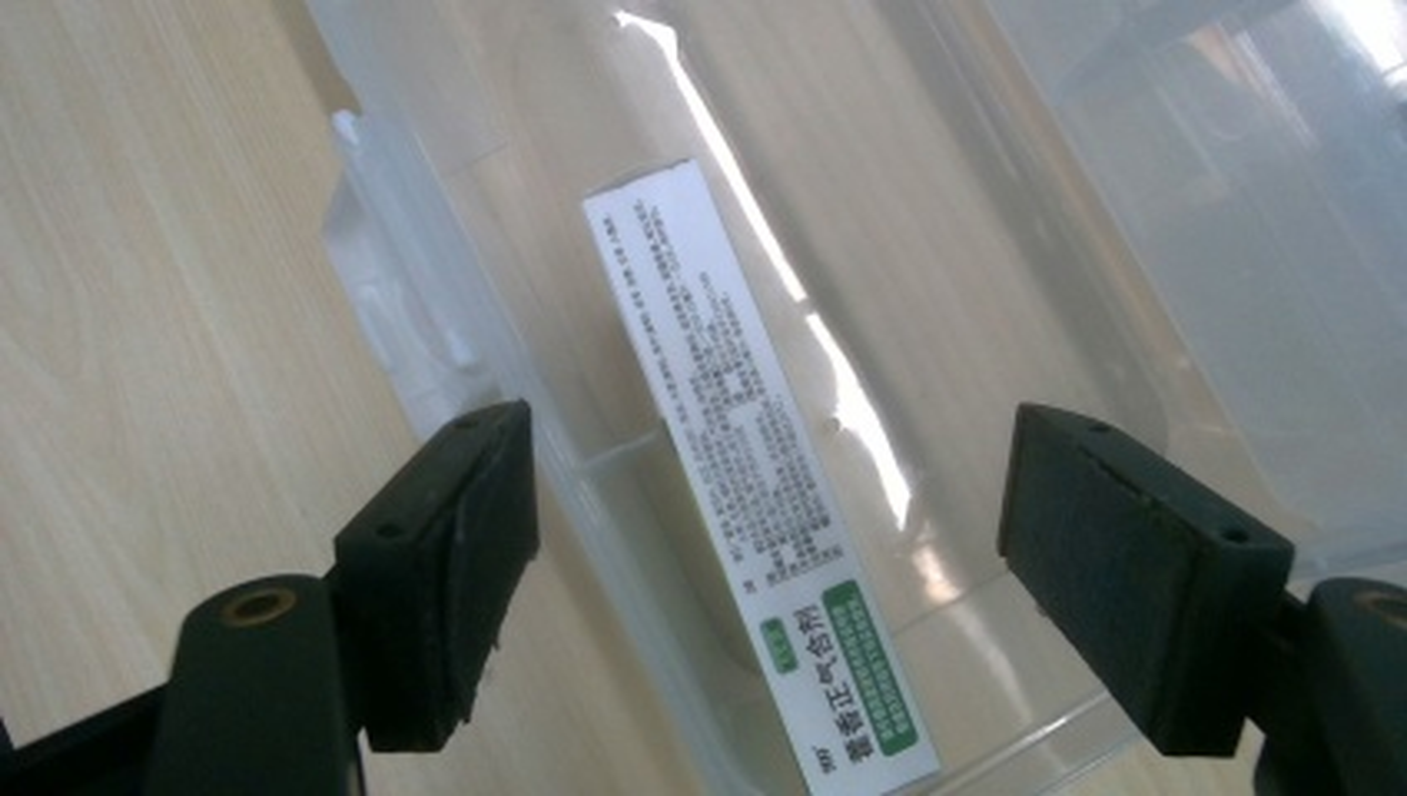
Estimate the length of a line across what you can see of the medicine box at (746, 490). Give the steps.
Actual span ~ 2.6 cm
Edges: (700, 509), (815, 464)
Span in the image = sqrt((815 - 700)**2 + (509 - 464)**2) = 123 px
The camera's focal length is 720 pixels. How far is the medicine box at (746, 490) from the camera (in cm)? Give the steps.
Depth = focal length * actual span / span in the image = 720 * 2.6 / 123 = 15.2 cm
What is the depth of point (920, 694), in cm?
24.7
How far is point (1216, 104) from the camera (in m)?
0.27
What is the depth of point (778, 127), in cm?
26.2
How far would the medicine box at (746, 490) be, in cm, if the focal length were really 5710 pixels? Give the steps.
Depth = focal length * actual span / span in the image = 5710 * 2.6 / 123 = 120.7 cm
